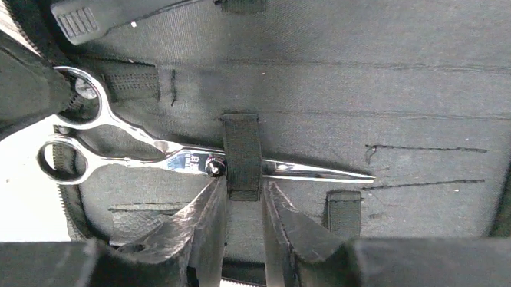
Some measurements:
3.4 centimetres: is the elastic strap near [242, 155] wider than that? Return a boolean.
Answer: False
The elastic strap near [242, 155] — real length? Roughly is fine. Tell me briefly.
Answer: around 4 centimetres
Say which is nearer to the lens: the black clip near [126, 1] or the silver scissors near [185, 161]. Tell me briefly.
Answer: Should be the black clip.
Checking: how far is the elastic strap near [242, 155] from my camera right now? Roughly is fine. Tell me briefly.
Answer: About 15 centimetres.
